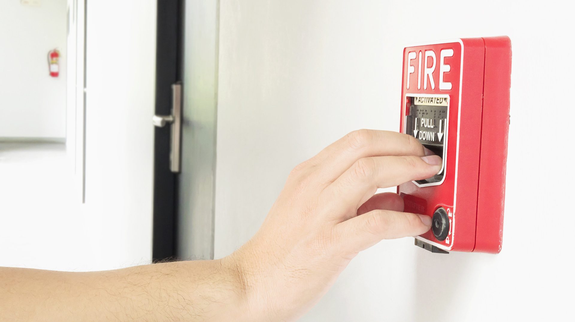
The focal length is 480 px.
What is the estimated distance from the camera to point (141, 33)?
2.16m

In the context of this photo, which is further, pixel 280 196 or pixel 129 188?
pixel 129 188

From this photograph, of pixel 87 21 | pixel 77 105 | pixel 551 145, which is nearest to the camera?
pixel 551 145

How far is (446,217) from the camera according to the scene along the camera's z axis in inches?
17.4

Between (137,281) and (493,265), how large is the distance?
473 mm

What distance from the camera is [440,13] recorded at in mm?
542

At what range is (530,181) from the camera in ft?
1.37

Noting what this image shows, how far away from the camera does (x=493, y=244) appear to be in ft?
1.49

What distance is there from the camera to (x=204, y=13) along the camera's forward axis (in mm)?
1677

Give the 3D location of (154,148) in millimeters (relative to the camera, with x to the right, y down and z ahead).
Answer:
(-616, -56, 2201)

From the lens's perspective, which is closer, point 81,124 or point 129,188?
point 129,188

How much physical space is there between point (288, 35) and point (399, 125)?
485 millimetres

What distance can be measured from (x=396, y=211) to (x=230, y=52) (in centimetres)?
96

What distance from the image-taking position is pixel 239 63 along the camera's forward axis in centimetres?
125

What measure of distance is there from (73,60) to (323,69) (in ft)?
18.8

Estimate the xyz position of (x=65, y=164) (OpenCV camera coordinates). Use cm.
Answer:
(-352, 5, 755)

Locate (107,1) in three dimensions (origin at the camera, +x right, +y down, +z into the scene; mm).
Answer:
(-1086, -965, 2881)

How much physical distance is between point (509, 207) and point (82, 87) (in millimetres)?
4468

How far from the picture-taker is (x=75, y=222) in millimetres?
4551

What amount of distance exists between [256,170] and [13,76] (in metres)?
10.5

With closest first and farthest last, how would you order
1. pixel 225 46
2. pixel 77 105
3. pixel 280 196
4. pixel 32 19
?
pixel 280 196, pixel 225 46, pixel 77 105, pixel 32 19

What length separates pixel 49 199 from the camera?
212 inches

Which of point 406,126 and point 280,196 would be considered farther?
point 280,196
